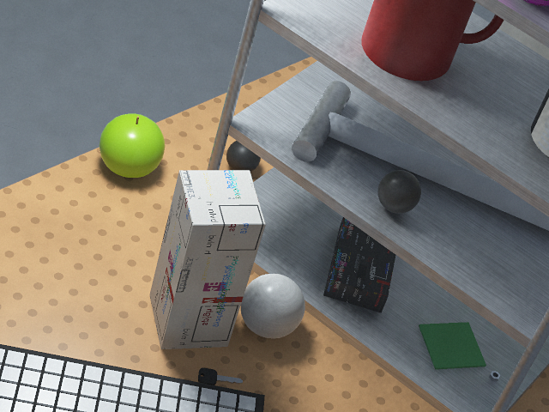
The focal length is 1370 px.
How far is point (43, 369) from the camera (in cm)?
131.0
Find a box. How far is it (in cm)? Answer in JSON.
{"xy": [206, 258], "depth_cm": 128.8}
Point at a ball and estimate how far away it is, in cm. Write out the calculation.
Pixel: (399, 191)
Opposite edges: (384, 176), (414, 206)
Size in pixels = √((414 − 384)² + (206 − 176)²) = 42 px
True size ≈ 4.1 cm
Distance from the camera = focal length × true size ÷ size in pixels = 1370 × 4.1 ÷ 42 = 133.7 cm
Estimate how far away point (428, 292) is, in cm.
149.8
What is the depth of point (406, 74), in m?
1.261
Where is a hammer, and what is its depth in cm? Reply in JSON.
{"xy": [402, 155], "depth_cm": 138.6}
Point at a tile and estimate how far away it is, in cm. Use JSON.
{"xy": [452, 345], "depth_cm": 144.6}
